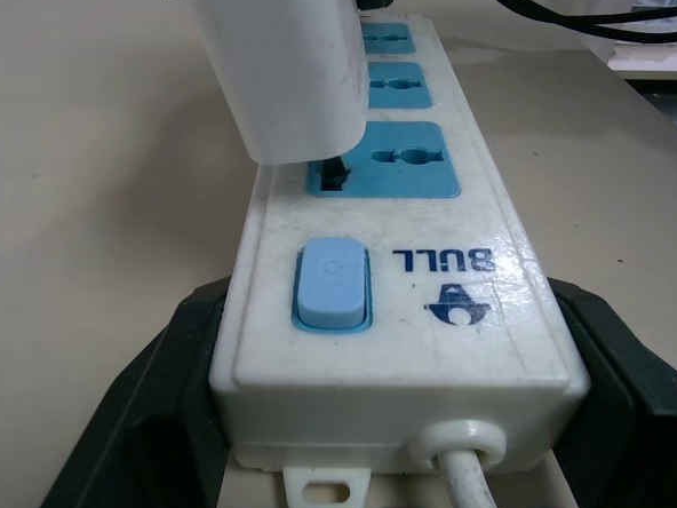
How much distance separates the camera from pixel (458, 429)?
7.0 cm
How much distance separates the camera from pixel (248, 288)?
7.5 cm
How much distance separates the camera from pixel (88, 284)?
11.8 cm
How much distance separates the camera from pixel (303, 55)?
6.7 cm
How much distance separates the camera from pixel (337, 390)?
6.5 cm
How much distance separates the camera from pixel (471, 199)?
9.3 cm
